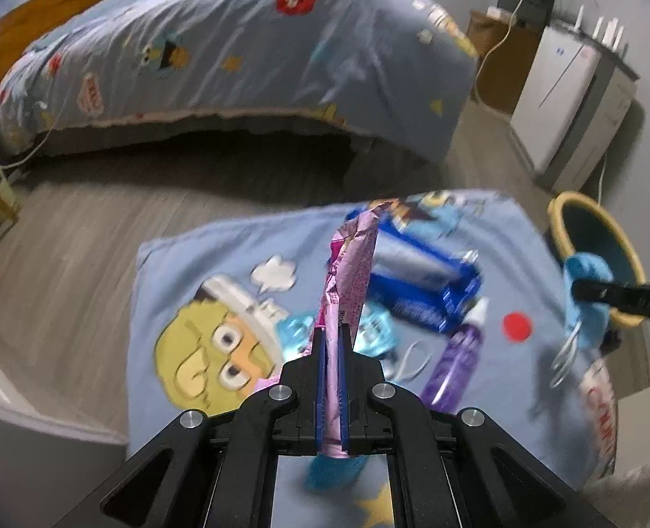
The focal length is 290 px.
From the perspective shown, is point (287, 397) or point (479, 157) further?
point (479, 157)

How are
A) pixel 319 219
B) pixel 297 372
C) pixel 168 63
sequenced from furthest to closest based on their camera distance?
1. pixel 168 63
2. pixel 319 219
3. pixel 297 372

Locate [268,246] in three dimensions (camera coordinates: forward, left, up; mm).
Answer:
(306, 62, 19)

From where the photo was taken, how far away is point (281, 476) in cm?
18.6

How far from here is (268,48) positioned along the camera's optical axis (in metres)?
0.431

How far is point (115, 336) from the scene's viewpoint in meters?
0.460

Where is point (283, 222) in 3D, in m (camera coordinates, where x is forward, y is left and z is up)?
(0.322, 0.047, 0.047)

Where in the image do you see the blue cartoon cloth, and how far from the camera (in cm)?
(160, 416), 20.2 cm

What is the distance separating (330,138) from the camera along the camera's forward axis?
32.77 inches

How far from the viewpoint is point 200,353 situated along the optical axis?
24.0 centimetres

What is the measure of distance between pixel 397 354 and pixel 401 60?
1.556ft

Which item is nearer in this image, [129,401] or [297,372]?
[297,372]

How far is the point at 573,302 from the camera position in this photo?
177mm

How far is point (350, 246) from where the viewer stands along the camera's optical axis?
0.426 ft

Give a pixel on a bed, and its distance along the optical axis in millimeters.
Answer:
(240, 51), 439 millimeters

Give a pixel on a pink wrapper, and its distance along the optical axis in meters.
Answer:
(350, 265), 0.127 meters

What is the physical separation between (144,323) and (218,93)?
49.6cm

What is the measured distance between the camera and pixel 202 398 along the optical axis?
217 mm

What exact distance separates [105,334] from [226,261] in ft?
1.377

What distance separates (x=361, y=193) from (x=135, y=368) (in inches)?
24.01
